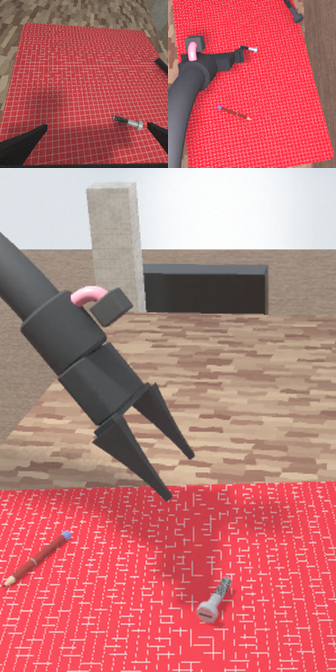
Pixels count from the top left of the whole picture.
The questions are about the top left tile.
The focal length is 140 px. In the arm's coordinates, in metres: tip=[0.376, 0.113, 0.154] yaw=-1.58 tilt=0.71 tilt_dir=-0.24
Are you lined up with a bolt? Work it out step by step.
Bolt: pixel (129, 122)
Going straight down, the gripper lands at: (86, 146)
Gap right in the image: about 0.075 m
Gap up in the image: about 0.039 m
Image right, in the arm's axes = (cos(yaw), sin(yaw)) = (cos(-1.58), sin(-1.58)) = (-0.009, -1.000)
Image up, in the arm's axes = (-sin(yaw), cos(yaw)) = (1.000, -0.009)
Move = gap right * image right + gap up * image up = 0.075 * (-0.009, -1.000) + 0.039 * (1.000, -0.009) = (0.038, -0.075) m
Target = tip + move = (0.376, 0.113) + (0.038, -0.075) = (0.414, 0.038) m
Length of the move = sqrt(0.038^2 + (-0.075)^2) = 0.084 m
Lined up (within 0.02 m)? 0.084 >= 0.02, so no
